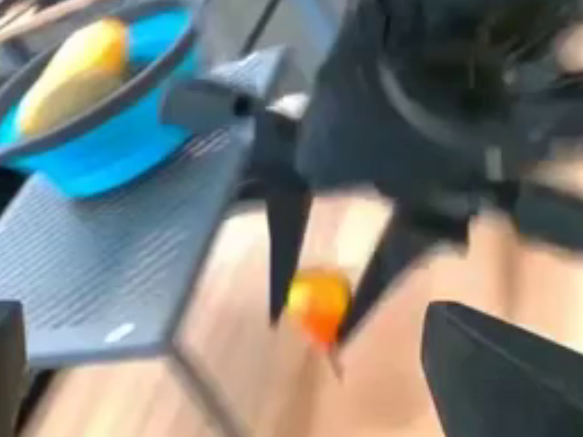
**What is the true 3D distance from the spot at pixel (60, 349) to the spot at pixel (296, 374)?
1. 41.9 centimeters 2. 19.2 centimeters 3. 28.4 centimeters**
2. 19.2 centimeters

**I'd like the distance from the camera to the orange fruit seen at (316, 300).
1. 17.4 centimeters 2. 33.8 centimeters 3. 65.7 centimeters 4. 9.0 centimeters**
2. 33.8 centimeters

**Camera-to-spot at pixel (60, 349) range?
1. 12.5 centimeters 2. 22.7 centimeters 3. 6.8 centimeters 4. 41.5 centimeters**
4. 41.5 centimeters

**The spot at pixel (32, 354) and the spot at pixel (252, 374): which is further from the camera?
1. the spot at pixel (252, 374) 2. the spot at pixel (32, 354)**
1. the spot at pixel (252, 374)

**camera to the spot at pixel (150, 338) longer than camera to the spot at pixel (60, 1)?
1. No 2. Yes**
1. No

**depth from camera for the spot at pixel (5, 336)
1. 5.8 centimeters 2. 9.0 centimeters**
2. 9.0 centimeters

